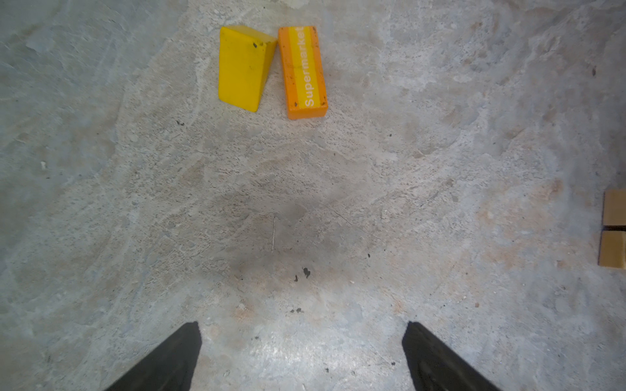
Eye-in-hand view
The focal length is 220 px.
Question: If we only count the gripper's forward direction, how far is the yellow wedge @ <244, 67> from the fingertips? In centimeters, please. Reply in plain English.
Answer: The approach depth from the fingertips to the yellow wedge @ <244, 67> is about 10.8 cm.

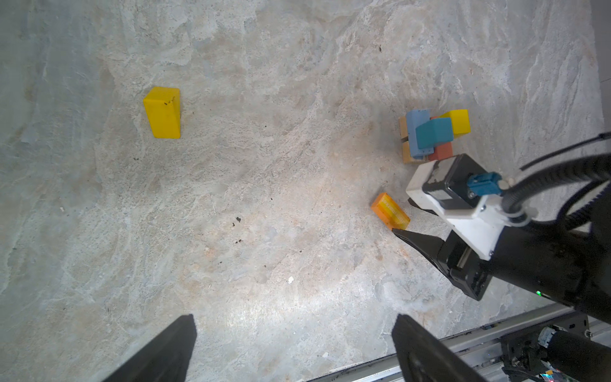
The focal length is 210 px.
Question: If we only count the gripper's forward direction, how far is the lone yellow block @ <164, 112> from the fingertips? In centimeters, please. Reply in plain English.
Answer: The approach depth from the fingertips to the lone yellow block @ <164, 112> is about 19.6 cm.

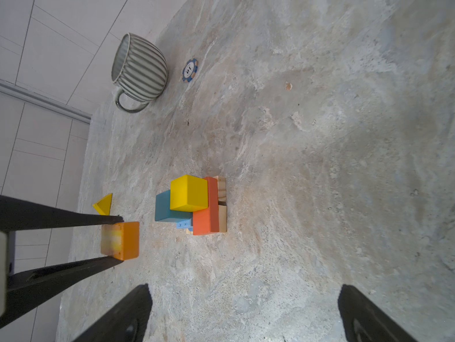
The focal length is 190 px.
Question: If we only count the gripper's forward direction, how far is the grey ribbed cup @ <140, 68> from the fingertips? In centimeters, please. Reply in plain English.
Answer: The approach depth from the fingertips to the grey ribbed cup @ <140, 68> is about 33.0 cm.

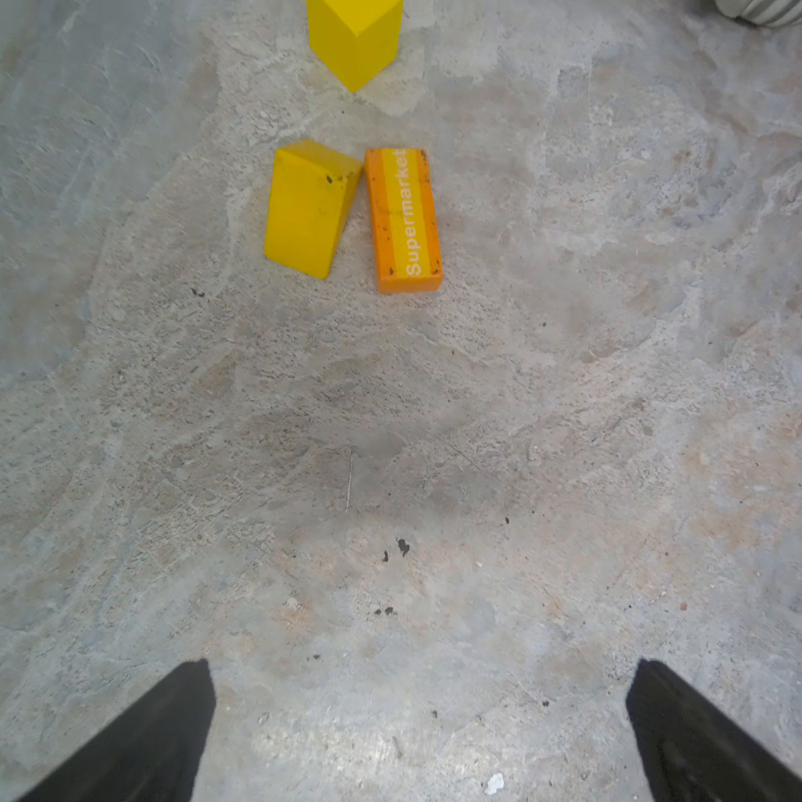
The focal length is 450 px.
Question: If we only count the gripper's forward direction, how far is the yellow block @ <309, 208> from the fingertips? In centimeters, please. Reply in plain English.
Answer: The approach depth from the fingertips to the yellow block @ <309, 208> is about 14.4 cm.

